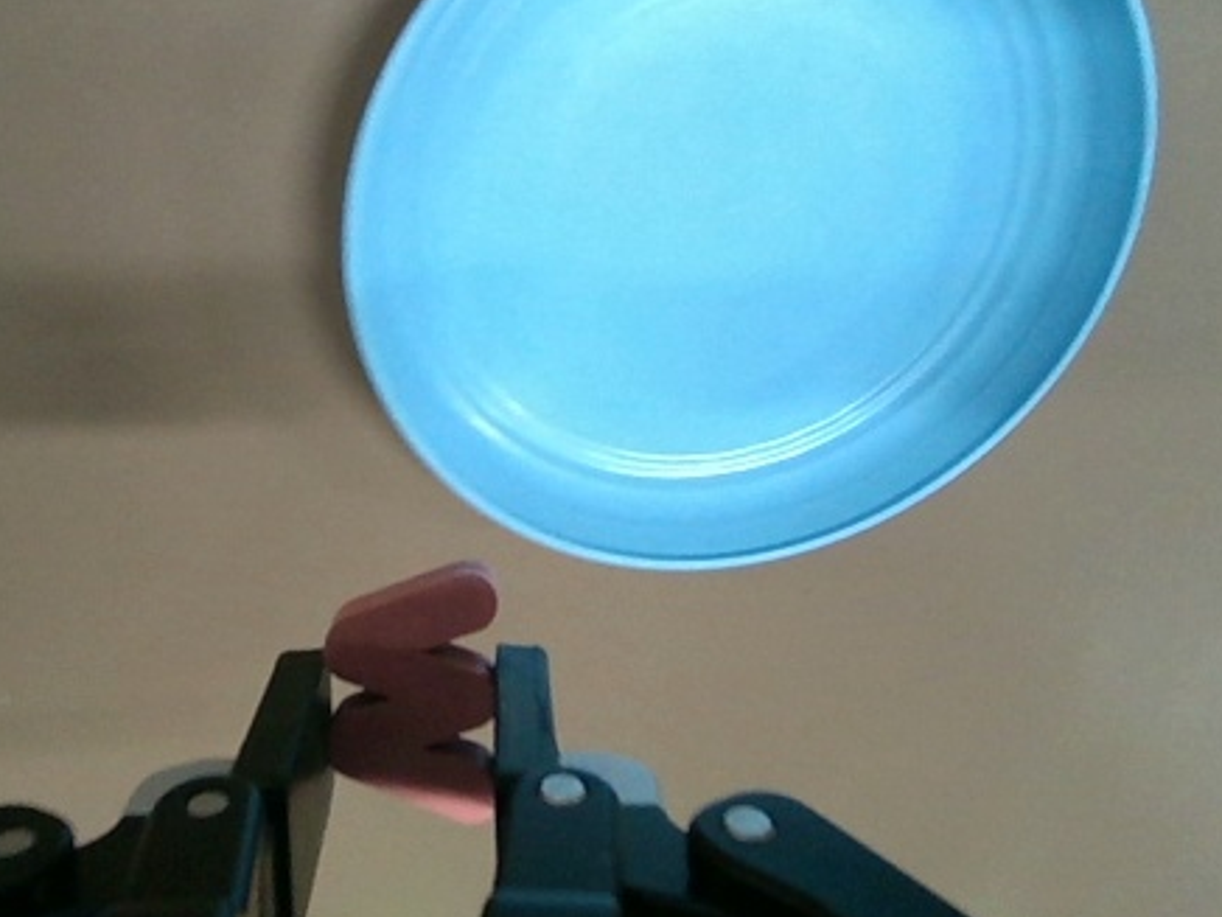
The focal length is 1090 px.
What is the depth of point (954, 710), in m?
0.38
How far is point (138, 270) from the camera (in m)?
0.26
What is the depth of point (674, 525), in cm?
30.2
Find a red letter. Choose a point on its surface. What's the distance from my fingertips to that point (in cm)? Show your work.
Where the fingertips would meet: at (410, 702), depth ~ 16.4 cm
Red letter: at (413, 674), depth ~ 15.1 cm
Forward = object depth - fingertip depth = 15.1 - 16.4 = -1.3 cm
Right of the fingertips ~ 0.1 cm
Down from the fingertips ~ -0.9 cm
Distance = sqrt(forward**2 + right**2 + down**2) = sqrt((-1.3)**2 + 0.1**2 + (-0.9)**2) = 1.6 cm
